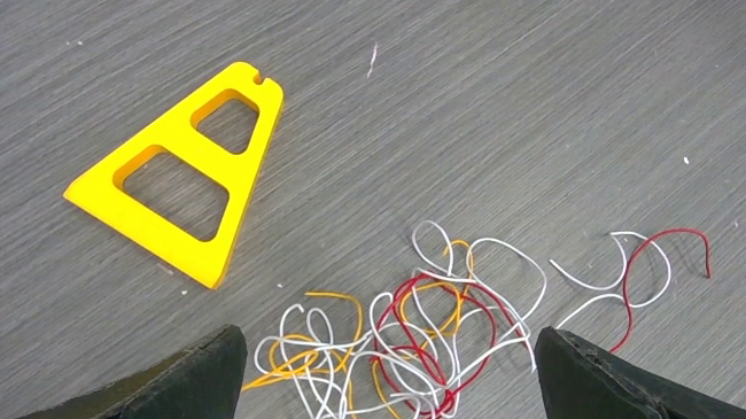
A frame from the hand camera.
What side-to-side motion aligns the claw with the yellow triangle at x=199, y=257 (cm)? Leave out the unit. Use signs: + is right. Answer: -11.6
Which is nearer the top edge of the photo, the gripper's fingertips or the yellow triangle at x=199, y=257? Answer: the yellow triangle at x=199, y=257
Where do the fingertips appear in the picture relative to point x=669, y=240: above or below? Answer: below
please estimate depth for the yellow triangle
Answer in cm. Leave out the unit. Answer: 28.3
